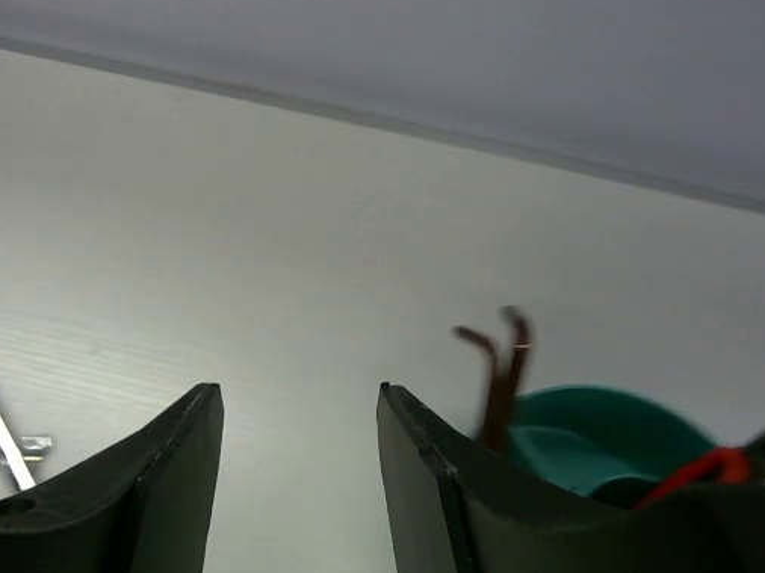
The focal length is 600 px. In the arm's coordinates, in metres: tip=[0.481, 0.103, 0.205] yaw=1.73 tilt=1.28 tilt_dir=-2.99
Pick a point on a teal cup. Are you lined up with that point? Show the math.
Teal cup: pixel (611, 425)
Where the gripper would land if lowered vertically: (293, 499)
Error right in the image: about 0.156 m
Error up in the image: about 0.028 m
Image right, in the arm's axes = (cos(yaw), sin(yaw)) = (cos(1.73), sin(1.73)) = (-0.159, 0.987)
Image up, in the arm's axes = (-sin(yaw), cos(yaw)) = (-0.987, -0.159)
Move = error right * image right + error up * image up = 0.156 * (-0.159, 0.987) + 0.028 * (-0.987, -0.159) = (-0.052, 0.150) m
New position = tip + move = (0.481, 0.103) + (-0.052, 0.150) = (0.429, 0.253) m
Length of the move = sqrt((-0.052)^2 + 0.150^2) = 0.159 m
Lined up (within 0.02 m)? 0.159 >= 0.02, so no
